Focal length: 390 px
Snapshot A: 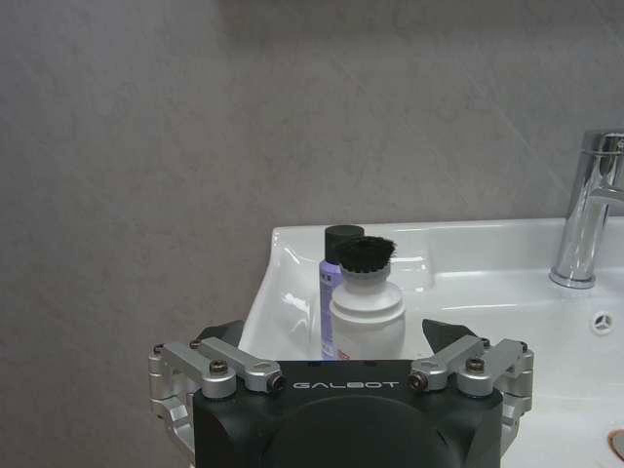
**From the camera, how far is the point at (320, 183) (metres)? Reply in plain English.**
About 0.531 m.

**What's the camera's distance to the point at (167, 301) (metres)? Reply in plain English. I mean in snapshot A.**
That's 0.593 m.

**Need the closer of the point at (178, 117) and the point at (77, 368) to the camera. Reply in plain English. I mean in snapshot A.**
The point at (178, 117) is nearer.

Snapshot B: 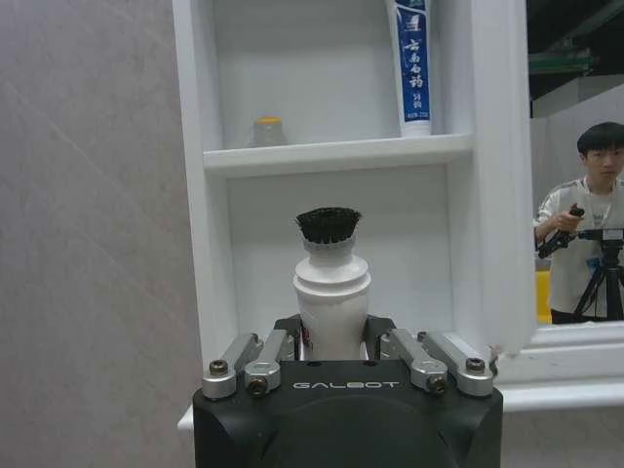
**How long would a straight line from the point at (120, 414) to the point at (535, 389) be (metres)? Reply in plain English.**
0.486 m

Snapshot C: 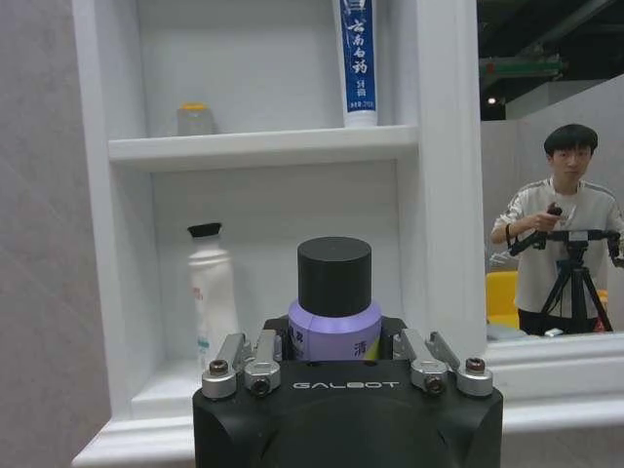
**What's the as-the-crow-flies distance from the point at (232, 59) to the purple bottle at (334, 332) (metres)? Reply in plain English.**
0.350 m or so.

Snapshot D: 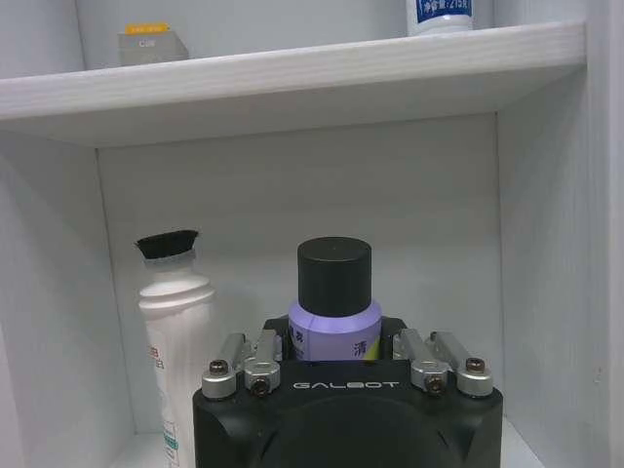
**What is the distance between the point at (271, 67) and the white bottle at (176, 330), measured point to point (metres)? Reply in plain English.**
Close to 0.134 m.

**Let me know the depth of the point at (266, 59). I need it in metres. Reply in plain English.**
Estimated at 0.164 m.

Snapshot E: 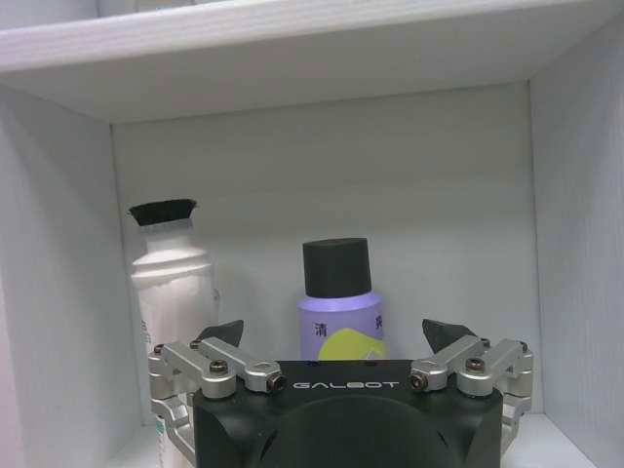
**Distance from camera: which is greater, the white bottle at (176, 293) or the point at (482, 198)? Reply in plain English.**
It's the point at (482, 198).

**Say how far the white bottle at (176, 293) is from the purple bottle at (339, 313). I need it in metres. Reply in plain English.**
0.076 m

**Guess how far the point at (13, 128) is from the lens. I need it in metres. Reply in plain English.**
Roughly 0.181 m from the viewpoint.

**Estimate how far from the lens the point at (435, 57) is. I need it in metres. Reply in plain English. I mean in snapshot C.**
The camera is 0.302 m from the point at (435, 57).

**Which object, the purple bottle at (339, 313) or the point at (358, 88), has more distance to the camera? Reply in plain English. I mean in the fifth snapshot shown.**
It's the point at (358, 88).

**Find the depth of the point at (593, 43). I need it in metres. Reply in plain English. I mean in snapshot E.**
Somewhere near 0.161 m.

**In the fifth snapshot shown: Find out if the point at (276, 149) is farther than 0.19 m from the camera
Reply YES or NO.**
YES

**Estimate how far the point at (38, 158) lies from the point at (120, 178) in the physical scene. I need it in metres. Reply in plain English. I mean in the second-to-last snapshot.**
~0.062 m

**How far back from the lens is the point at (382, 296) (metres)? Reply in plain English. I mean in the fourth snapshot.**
Around 0.262 m.

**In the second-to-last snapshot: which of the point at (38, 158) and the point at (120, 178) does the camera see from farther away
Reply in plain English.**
The point at (120, 178) is the farther one.

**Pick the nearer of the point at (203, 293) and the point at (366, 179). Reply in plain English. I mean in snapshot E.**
The point at (203, 293) is in front.

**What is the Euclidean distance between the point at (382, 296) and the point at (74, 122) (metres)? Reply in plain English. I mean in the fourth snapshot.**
Close to 0.206 m.

